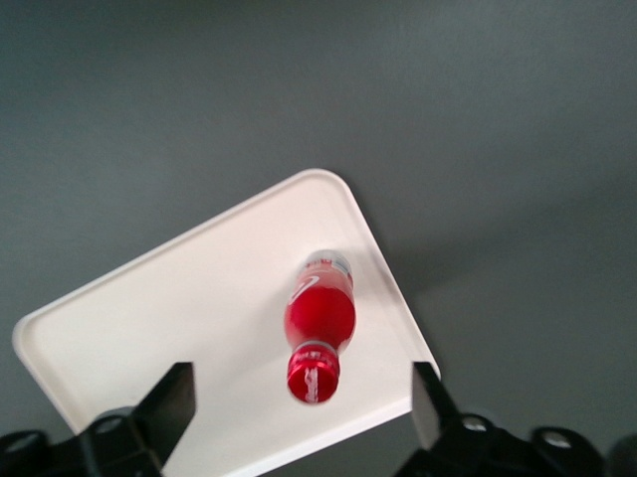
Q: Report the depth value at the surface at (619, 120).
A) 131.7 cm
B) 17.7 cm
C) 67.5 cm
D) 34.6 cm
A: D)
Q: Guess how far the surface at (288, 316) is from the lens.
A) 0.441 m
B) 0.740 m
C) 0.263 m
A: C)
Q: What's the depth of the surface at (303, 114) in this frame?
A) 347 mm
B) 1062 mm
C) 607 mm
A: A)
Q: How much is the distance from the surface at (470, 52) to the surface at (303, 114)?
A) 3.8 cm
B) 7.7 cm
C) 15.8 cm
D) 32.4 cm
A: C)
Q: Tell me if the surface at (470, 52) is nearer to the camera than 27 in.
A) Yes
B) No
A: A)
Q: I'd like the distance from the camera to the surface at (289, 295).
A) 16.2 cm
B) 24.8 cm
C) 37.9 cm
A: C)
